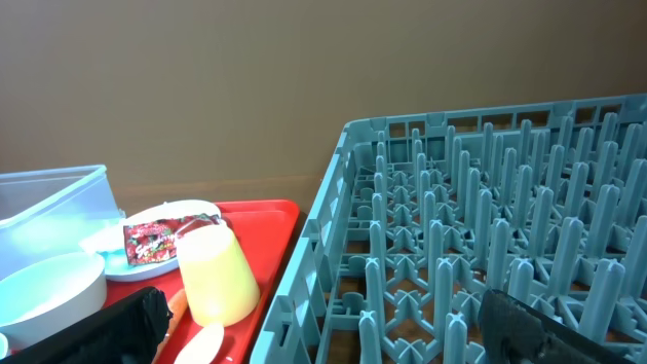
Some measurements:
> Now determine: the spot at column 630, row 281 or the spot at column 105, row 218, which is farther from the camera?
the spot at column 105, row 218
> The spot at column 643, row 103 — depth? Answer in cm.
about 46.9 cm
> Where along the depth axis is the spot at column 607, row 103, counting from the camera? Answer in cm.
about 48.5 cm
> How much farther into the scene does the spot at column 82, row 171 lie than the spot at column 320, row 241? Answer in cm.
about 23.7 cm
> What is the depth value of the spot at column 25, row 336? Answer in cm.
about 30.9 cm
